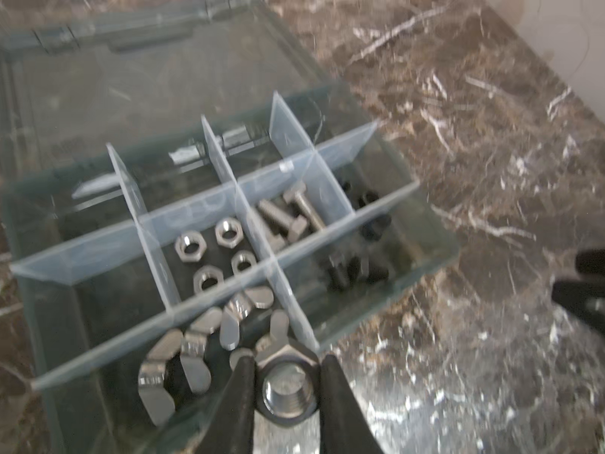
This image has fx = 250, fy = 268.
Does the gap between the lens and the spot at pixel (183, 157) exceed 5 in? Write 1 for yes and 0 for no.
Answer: 1
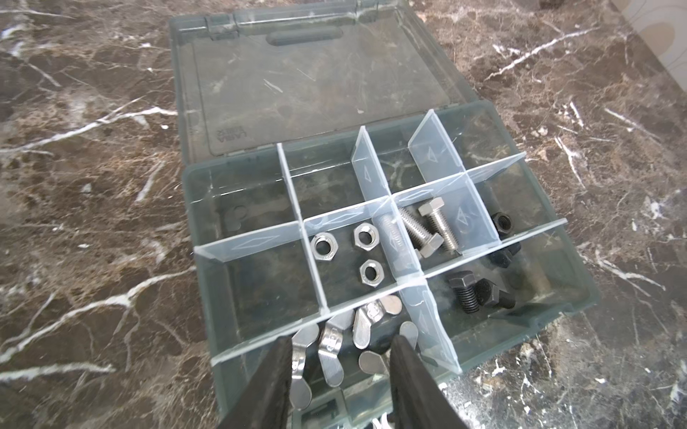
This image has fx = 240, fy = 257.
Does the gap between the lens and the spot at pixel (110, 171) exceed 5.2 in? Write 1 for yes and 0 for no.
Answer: 1
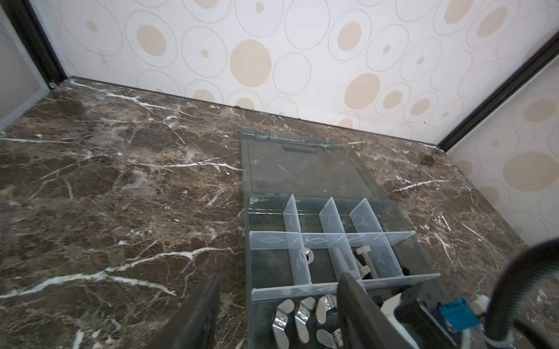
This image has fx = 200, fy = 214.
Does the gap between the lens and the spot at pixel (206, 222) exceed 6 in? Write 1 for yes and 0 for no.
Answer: 1
